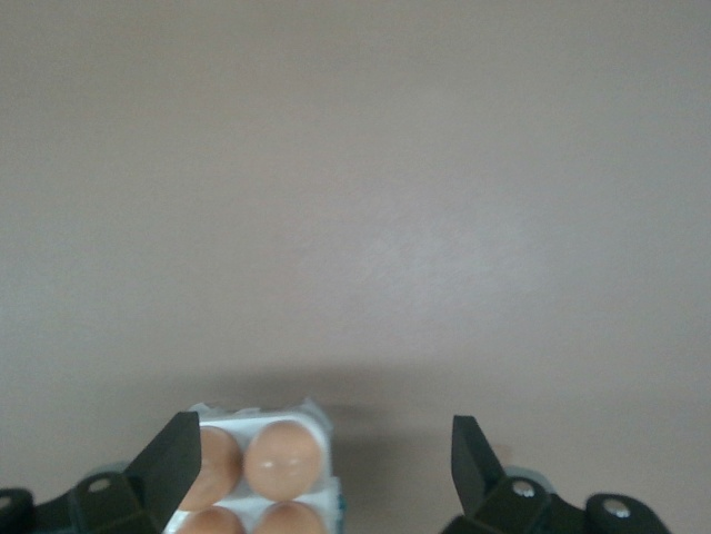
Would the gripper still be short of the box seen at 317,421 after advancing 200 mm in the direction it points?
nope

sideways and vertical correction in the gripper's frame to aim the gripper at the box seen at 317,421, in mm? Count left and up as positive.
[14, -45]

